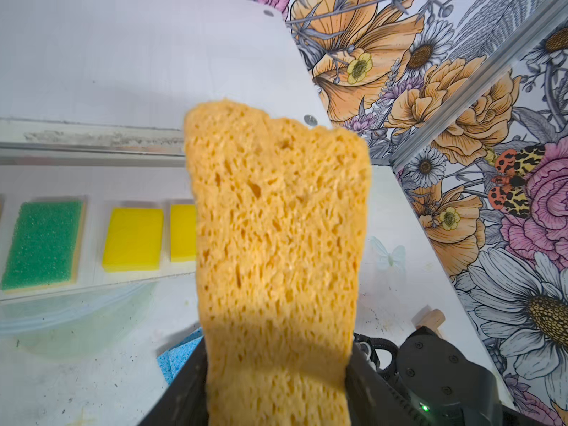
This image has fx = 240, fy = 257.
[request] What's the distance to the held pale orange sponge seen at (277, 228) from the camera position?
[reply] The depth is 71 millimeters.
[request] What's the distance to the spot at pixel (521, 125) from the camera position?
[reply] The depth is 562 millimeters.
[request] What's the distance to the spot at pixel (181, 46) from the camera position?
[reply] The depth is 185 millimeters.
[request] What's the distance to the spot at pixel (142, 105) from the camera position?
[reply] The depth is 144 millimeters.
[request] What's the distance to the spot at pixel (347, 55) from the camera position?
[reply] The depth is 489 millimeters.
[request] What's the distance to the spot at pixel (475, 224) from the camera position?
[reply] The depth is 659 millimeters.
